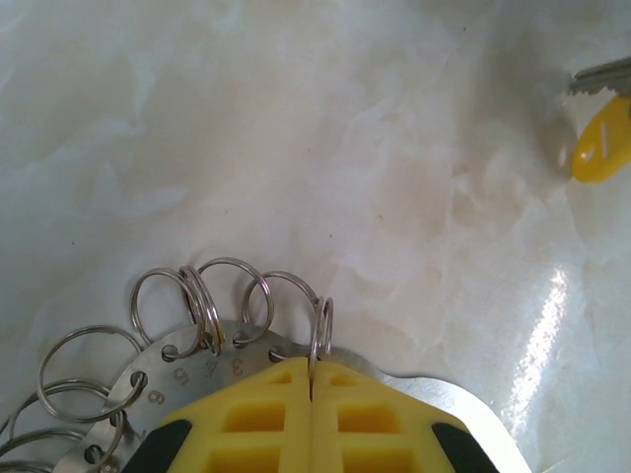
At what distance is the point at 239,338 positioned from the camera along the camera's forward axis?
0.100m

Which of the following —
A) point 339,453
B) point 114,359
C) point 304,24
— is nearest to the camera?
point 339,453

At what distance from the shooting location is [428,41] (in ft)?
0.394

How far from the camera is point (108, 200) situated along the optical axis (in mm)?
107

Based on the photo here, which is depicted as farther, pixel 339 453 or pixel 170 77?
pixel 170 77

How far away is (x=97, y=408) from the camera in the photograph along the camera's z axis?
0.096 m

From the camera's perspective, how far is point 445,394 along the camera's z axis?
99mm

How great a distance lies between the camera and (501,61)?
11.9 cm

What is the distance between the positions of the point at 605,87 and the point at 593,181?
3.4 cm

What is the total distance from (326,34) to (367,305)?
83 mm

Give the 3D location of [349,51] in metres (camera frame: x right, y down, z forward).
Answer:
(0.012, -0.058, 0.118)

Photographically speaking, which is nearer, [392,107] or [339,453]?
[339,453]

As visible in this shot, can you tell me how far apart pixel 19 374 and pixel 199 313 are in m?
0.048

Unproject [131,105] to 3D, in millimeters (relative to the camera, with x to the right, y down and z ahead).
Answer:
(-52, -39, 113)

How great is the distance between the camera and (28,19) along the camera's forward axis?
11.8 centimetres

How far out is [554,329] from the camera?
0.338 feet

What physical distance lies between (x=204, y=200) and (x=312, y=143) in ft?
0.113

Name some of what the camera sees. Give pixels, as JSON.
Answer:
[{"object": "keyring", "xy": [177, 379]}]
